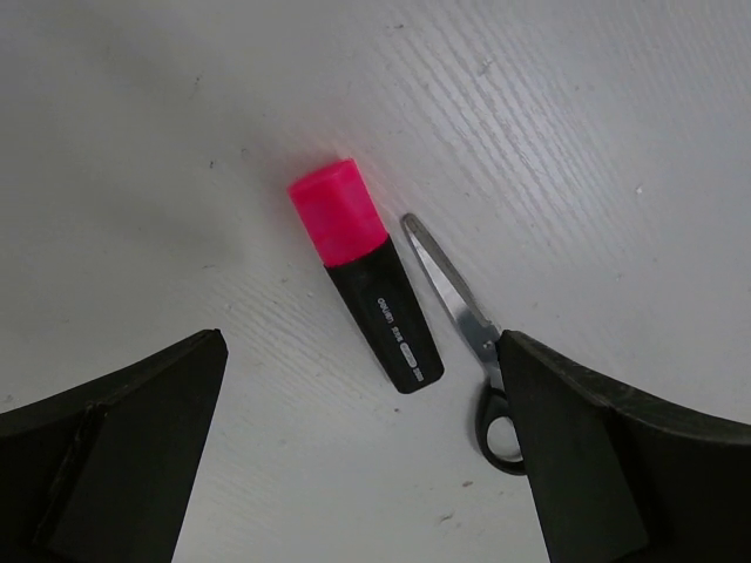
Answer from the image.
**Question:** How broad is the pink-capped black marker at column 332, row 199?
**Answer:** 25 millimetres.

